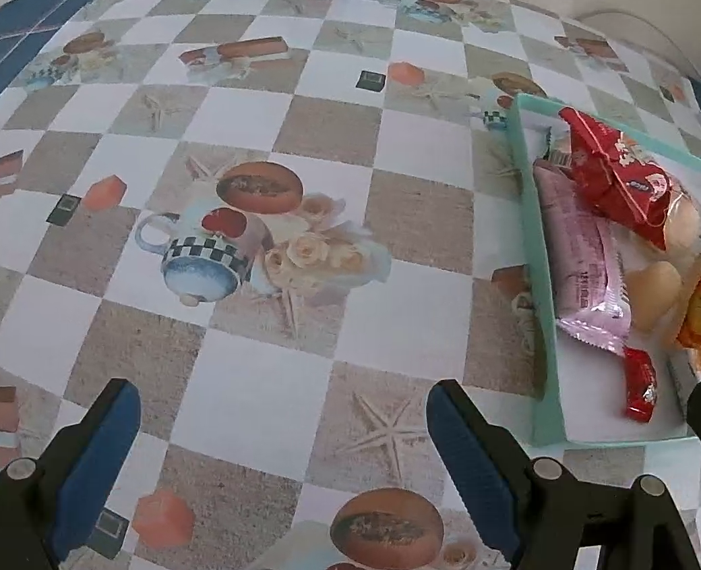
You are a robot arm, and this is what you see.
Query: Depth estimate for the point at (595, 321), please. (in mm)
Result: Close to 187 millimeters.
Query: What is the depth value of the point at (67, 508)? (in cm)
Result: 5.7 centimeters.
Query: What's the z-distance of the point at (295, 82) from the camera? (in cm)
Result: 28.6 centimeters or so.
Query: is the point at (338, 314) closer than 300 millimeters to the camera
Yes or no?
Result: yes
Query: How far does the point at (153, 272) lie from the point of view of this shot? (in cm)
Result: Around 21.1 centimeters.
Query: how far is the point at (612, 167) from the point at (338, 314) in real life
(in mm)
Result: Just about 161 millimeters.
